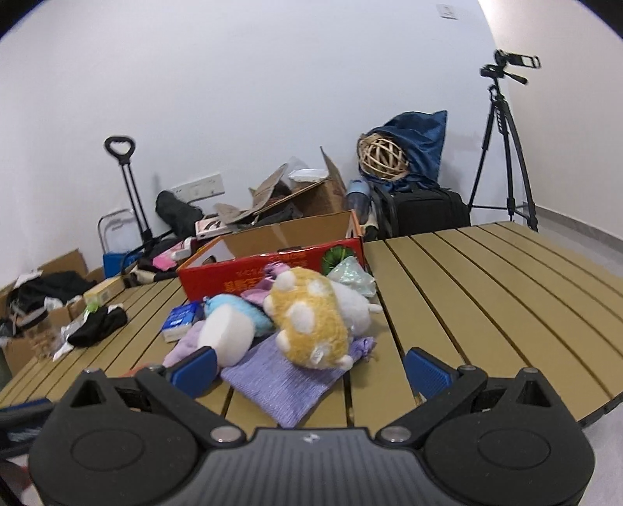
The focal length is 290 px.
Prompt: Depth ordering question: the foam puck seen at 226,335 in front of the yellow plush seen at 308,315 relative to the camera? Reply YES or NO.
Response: NO

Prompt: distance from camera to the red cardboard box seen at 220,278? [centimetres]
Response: The camera is 48.7 cm from the red cardboard box seen at 220,278.

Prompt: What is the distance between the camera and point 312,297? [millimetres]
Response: The depth is 245 mm.

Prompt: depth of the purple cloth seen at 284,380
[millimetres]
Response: It's 241 mm away.

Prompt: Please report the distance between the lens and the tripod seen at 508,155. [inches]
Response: Looks like 32.5 in.

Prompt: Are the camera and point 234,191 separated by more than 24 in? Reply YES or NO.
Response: YES

